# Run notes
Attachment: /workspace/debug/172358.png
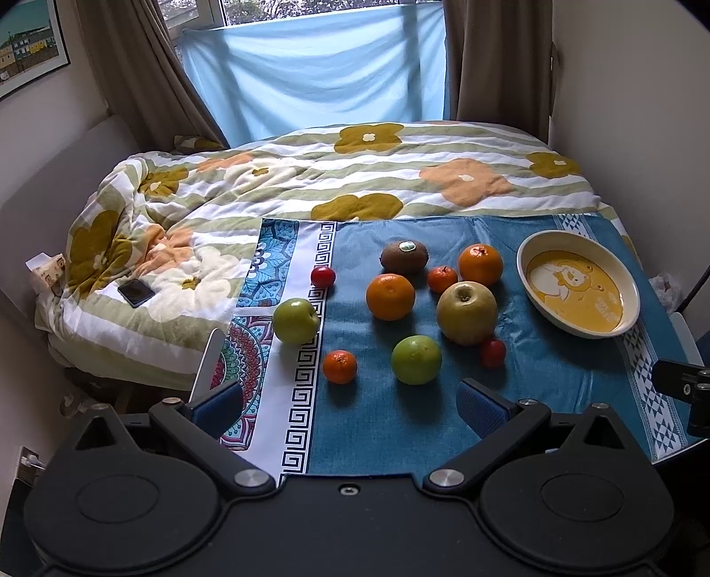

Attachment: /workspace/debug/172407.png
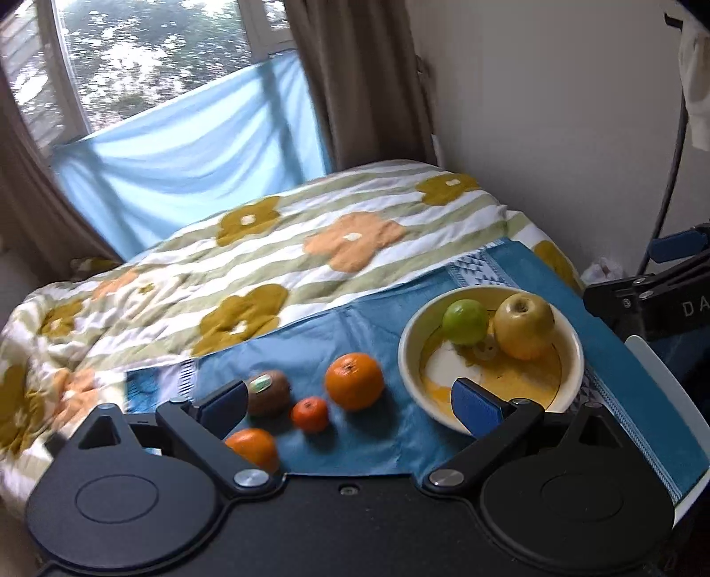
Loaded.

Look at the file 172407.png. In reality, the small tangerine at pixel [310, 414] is 3.9 centimetres wide.
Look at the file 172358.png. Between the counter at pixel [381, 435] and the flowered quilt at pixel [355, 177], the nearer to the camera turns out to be the counter.
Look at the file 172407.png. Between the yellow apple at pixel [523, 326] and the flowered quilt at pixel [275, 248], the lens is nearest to the yellow apple.
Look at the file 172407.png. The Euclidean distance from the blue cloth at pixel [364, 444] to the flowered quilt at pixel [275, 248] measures 80.1 centimetres.
